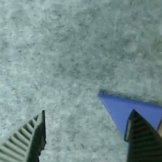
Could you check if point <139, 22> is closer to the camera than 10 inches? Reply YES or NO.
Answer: YES
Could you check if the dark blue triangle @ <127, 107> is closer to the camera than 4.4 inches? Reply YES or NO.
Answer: NO
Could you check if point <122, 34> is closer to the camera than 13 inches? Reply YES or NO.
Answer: YES
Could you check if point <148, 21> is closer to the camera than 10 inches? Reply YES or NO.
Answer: YES
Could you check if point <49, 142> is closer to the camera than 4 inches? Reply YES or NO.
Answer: NO
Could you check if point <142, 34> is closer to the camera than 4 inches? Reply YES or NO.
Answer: NO
